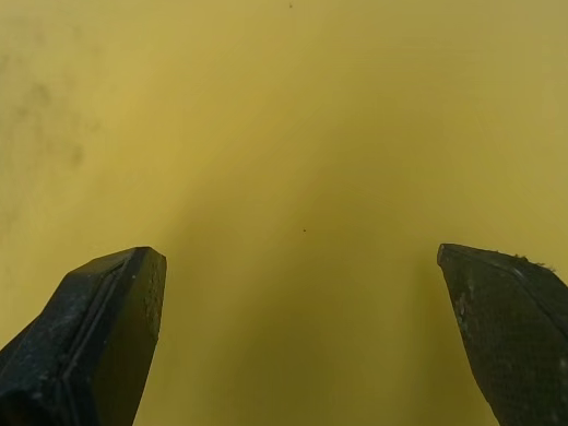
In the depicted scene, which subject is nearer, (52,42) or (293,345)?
(293,345)

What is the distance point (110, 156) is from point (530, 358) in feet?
0.42

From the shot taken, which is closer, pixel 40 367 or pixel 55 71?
pixel 40 367

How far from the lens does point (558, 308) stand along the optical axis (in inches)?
2.68

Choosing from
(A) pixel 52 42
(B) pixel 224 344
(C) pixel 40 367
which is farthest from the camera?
(A) pixel 52 42

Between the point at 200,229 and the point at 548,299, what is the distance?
0.288ft

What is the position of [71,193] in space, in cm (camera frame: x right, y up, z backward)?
(-7.0, 0.6, -13.8)

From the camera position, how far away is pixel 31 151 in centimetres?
14.5

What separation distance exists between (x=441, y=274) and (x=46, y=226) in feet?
0.39

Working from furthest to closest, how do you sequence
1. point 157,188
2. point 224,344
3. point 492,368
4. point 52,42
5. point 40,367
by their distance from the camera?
point 52,42 → point 157,188 → point 224,344 → point 492,368 → point 40,367

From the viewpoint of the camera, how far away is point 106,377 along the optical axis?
62mm

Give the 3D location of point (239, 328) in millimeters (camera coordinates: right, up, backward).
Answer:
(-11, -29, -108)

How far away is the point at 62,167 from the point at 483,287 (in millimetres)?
131

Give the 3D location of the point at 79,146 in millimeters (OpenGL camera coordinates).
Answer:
(-70, 23, -144)

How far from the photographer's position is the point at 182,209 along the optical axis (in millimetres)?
130

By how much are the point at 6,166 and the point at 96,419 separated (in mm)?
118

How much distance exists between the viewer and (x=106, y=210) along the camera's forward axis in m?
0.14

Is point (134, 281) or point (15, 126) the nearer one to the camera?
point (134, 281)

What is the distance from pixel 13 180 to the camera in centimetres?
14.2

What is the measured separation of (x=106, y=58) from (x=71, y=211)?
0.193ft

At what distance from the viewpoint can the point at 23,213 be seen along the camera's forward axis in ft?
0.45

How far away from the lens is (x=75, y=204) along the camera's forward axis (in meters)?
0.14

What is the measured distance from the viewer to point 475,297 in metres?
0.09
